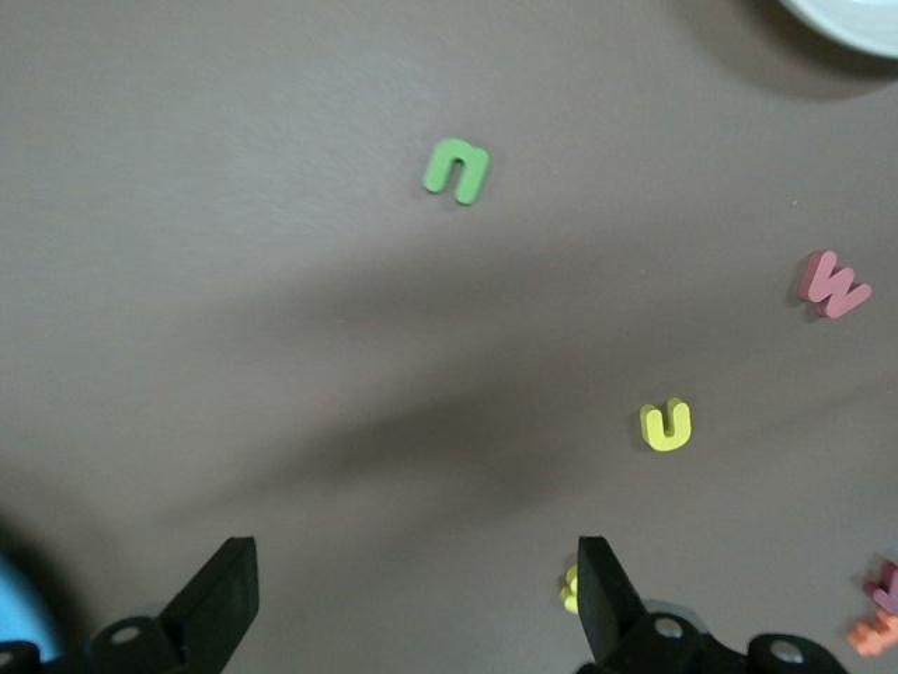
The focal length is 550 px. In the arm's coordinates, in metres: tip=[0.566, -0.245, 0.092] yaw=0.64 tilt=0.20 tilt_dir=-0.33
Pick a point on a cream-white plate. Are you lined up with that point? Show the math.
Cream-white plate: pixel (862, 24)
Where the gripper would land: (407, 421)
Offset right in the image ≈ 0.196 m
Offset up in the image ≈ 0.171 m
Image right, in the arm's axes = (cos(yaw), sin(yaw)) = (cos(0.64), sin(0.64)) = (0.802, 0.597)
Image up, in the arm's axes = (-sin(yaw), cos(yaw)) = (-0.597, 0.802)
Move = offset right × image right + offset up × image up = 0.196 × (0.802, 0.597) + 0.171 × (-0.597, 0.802) = (0.055, 0.254) m
Goal = tip + move = (0.566, -0.245) + (0.055, 0.254) = (0.621, 0.009) m
Length of the move = √(0.055² + 0.254²) = 0.260 m
Lined up (within 0.02 m)? 0.260 ≥ 0.02, so no
